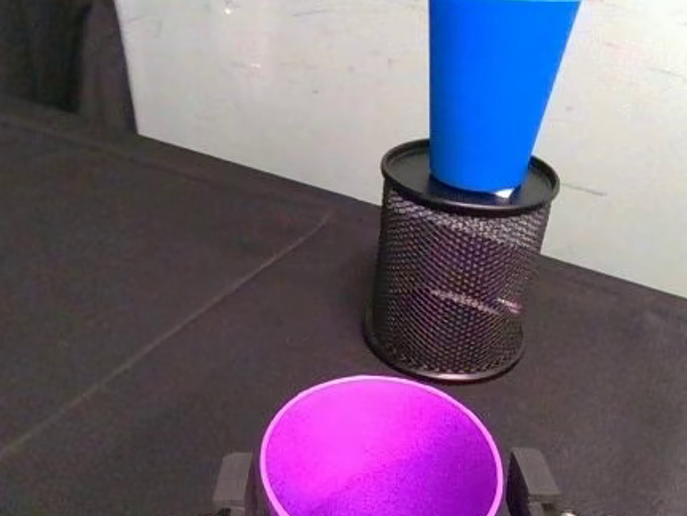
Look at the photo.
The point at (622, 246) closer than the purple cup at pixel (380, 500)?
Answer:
no
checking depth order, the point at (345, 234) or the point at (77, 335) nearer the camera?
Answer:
point at (77, 335)
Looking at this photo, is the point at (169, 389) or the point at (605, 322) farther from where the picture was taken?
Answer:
point at (605, 322)
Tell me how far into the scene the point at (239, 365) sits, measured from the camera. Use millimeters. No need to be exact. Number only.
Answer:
313
